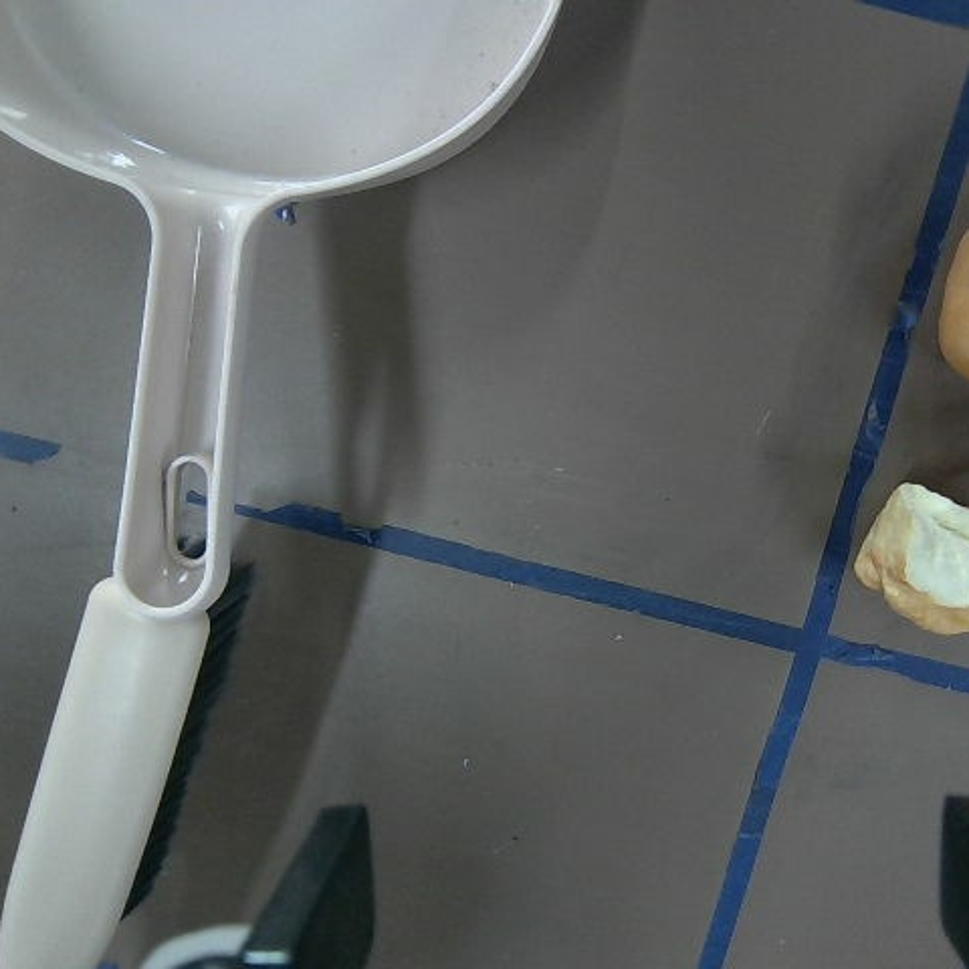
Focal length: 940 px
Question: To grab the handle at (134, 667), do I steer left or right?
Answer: Left

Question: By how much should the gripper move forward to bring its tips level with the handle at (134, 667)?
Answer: 0.144 m

